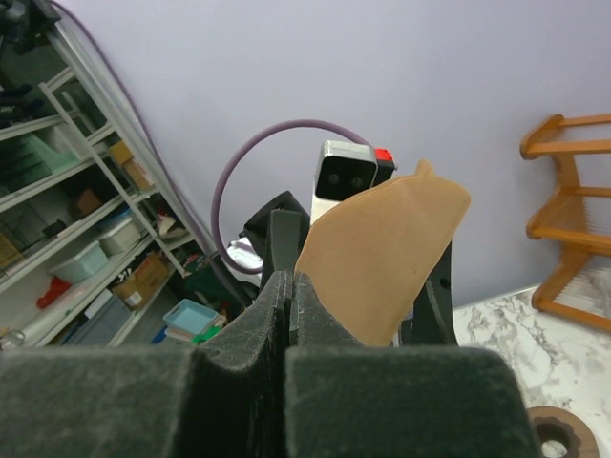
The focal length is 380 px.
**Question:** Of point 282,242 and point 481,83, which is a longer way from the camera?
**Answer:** point 481,83

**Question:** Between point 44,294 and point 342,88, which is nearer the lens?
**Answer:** point 342,88

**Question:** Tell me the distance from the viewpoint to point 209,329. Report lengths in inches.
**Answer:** 95.1

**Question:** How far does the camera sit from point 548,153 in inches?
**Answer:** 22.5

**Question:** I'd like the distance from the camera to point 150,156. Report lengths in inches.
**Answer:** 29.4

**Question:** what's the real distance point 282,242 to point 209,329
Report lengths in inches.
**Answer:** 92.1

